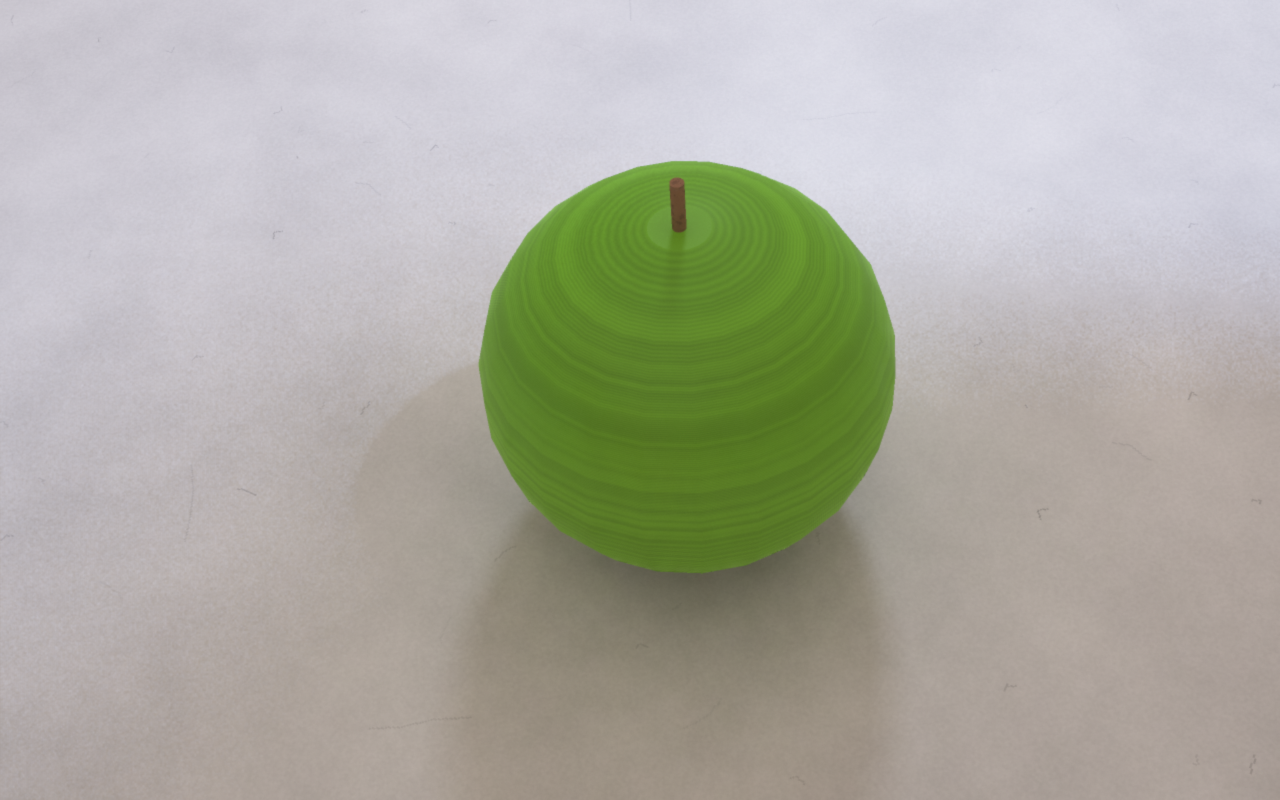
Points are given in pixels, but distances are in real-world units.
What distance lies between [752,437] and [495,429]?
0.05 m

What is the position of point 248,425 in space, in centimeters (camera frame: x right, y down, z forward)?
(-8.4, 0.5, 34.6)

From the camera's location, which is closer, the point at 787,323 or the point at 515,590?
the point at 787,323

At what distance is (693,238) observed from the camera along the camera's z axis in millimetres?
274

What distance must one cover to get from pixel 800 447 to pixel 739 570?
51 millimetres

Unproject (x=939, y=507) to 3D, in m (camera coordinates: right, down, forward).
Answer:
(0.059, 0.021, 0.322)

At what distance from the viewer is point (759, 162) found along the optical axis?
39.1 centimetres

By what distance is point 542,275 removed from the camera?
0.916 feet

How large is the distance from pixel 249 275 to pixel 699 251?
0.14m

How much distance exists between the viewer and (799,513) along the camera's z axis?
282 mm

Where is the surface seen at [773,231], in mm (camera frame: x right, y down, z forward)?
(23, -29, 277)

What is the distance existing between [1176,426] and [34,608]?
232 millimetres

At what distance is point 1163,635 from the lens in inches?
11.80

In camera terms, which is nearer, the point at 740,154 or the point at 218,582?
the point at 218,582

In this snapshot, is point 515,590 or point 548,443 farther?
point 515,590

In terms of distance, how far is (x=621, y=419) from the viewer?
267mm

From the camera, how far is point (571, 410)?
27.1cm

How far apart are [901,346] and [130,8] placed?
241mm

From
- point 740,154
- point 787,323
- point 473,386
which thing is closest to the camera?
point 787,323

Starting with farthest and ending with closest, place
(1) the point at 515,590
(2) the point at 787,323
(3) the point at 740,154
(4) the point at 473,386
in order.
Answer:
(3) the point at 740,154 > (4) the point at 473,386 > (1) the point at 515,590 > (2) the point at 787,323

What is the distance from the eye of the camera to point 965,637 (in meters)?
0.30

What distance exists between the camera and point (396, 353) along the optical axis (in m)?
0.36

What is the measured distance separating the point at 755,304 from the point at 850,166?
0.429 feet
